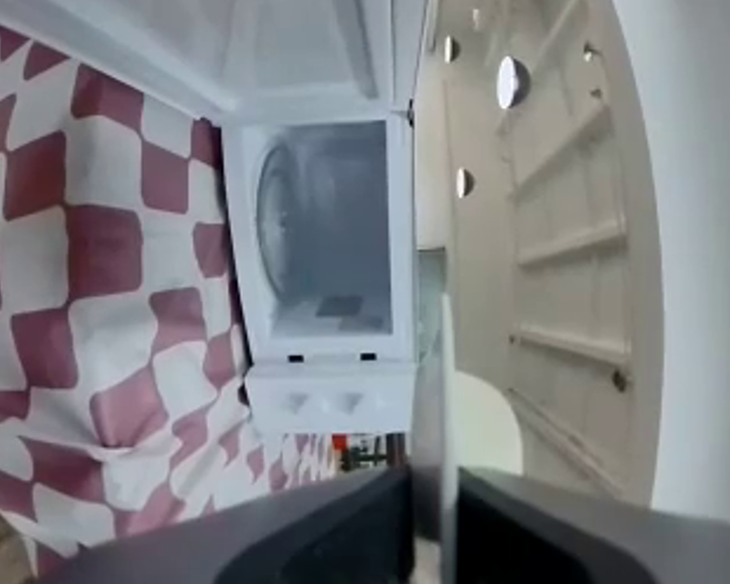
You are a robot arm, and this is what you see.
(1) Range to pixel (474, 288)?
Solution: It's 550.9 centimeters away.
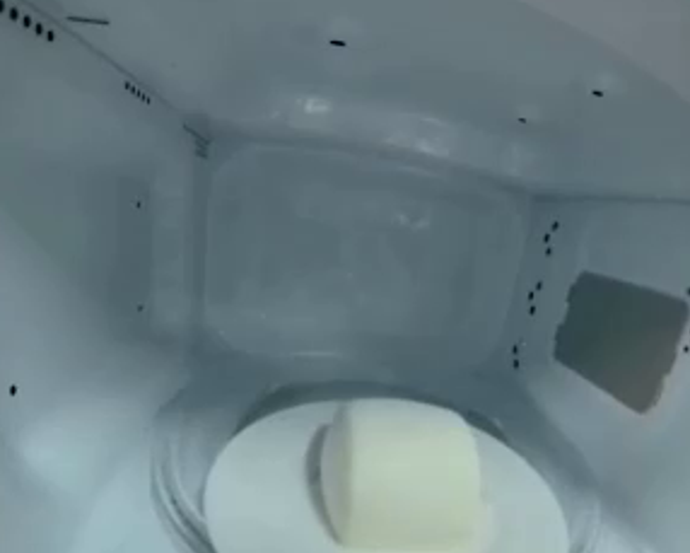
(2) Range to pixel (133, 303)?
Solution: It's 22.2 centimeters away.
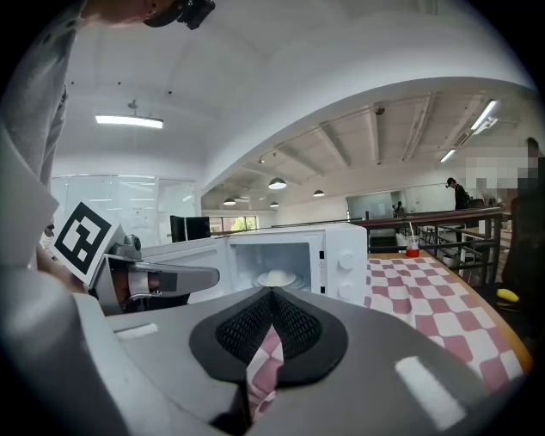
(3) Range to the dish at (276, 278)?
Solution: It's 46.7 centimeters away.
